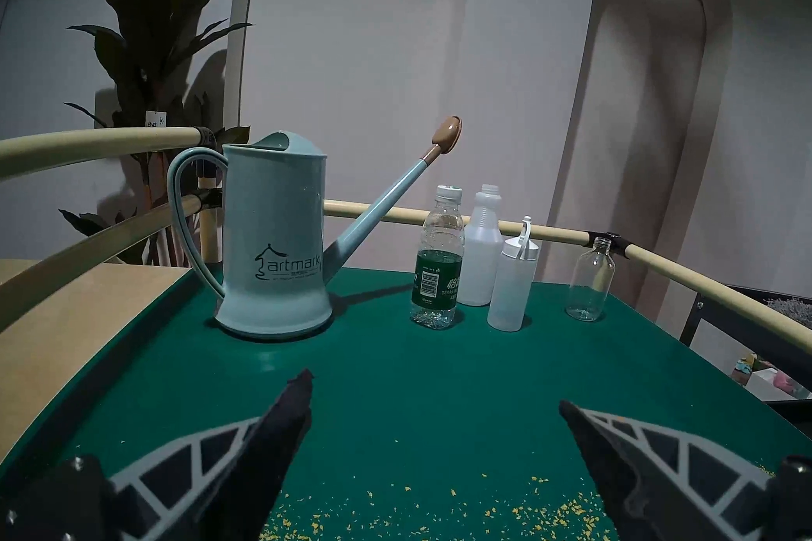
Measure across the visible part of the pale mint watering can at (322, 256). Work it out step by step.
Real size: about 20.1 cm
Edges: (313, 144), (328, 319)
Size in the image = sqrt((328 - 313)^2 + (319 - 144)^2) = 176 px
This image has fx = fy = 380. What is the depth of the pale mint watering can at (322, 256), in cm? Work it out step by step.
Distance from the camera = focal length * real size / size in the image = 380 * 20.1 / 176 = 43.4 cm
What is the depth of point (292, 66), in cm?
134.2
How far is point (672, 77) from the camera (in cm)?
168.6
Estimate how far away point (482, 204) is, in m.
0.57
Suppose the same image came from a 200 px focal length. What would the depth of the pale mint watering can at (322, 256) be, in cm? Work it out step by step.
Distance from the camera = focal length * real size / size in the image = 200 * 20.1 / 176 = 22.8 cm
